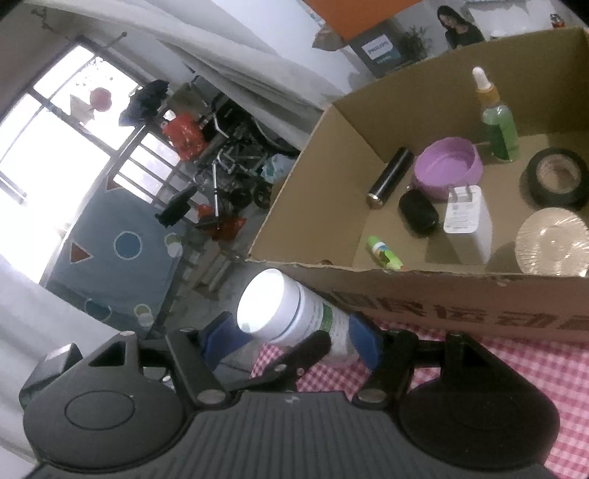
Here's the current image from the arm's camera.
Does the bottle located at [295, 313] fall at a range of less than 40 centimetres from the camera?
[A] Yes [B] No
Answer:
A
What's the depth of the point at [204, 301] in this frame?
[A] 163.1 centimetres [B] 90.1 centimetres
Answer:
A
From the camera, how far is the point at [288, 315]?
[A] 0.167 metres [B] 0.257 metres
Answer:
A
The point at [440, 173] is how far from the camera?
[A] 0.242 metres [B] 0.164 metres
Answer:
A
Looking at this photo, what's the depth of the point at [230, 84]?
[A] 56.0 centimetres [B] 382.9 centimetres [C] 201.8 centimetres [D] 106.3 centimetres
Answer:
D
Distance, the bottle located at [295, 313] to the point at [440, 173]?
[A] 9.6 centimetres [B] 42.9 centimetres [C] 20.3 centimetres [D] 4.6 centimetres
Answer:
C
